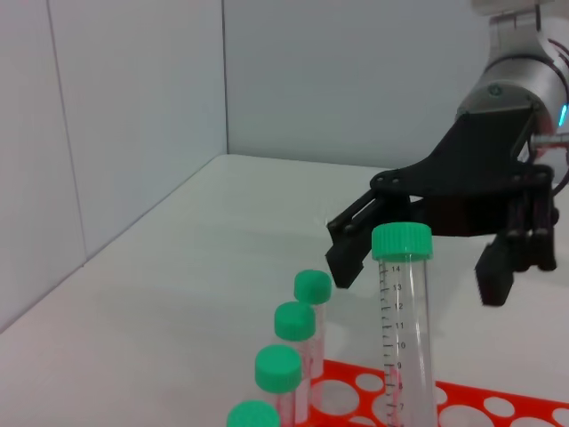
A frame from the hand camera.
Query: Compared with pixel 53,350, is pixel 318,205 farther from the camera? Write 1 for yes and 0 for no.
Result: 1
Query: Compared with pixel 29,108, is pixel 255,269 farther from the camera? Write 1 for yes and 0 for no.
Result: 1
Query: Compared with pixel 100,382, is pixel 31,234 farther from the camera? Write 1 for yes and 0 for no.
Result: 1
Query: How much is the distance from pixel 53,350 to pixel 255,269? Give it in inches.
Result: 7.6
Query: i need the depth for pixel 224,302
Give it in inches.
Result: 18.9
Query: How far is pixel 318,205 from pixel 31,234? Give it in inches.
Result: 13.4
